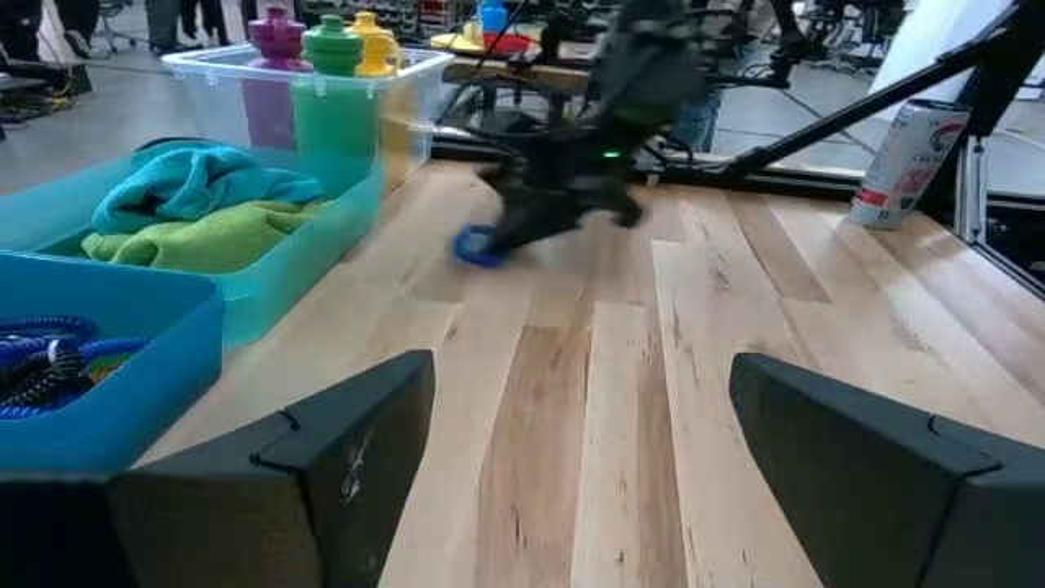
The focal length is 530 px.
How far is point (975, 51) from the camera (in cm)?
66.3
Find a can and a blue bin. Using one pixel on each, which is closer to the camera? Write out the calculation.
Can: at (931, 121), depth ≈ 63.2 cm
Blue bin: at (160, 304), depth ≈ 33.7 cm
Compare the depths: 33.7 < 63.2
Closer to the camera: blue bin
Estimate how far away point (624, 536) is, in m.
0.276
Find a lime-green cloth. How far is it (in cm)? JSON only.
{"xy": [213, 245], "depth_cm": 40.1}
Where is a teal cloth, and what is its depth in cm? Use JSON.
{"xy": [198, 180], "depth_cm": 44.7}
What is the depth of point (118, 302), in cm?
34.0
